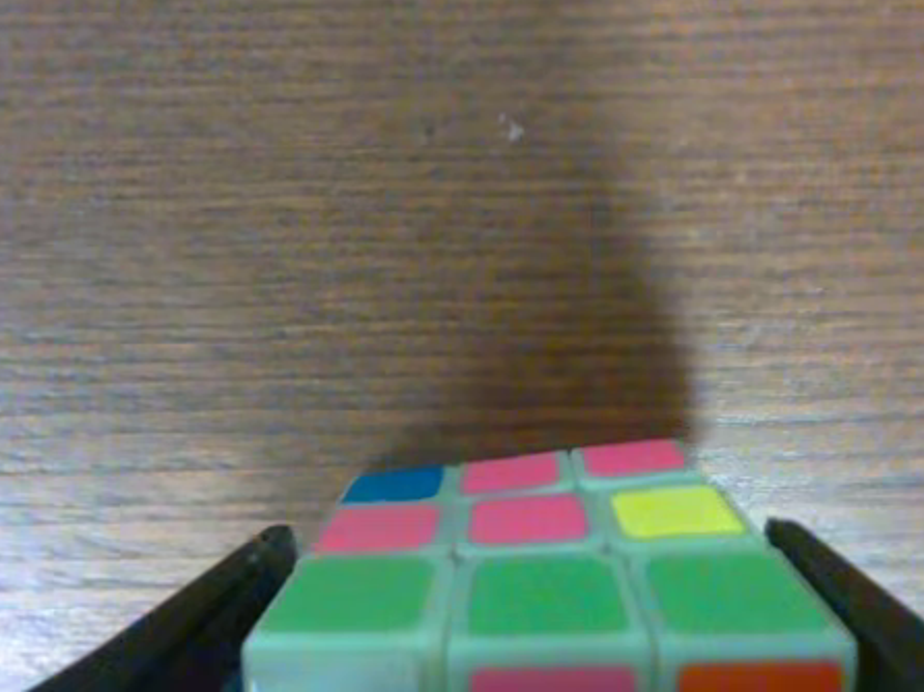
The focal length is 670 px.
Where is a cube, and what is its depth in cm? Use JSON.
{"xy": [751, 632], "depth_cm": 6.5}
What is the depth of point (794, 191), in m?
0.113
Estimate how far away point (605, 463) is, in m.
0.110
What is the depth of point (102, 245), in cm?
11.4
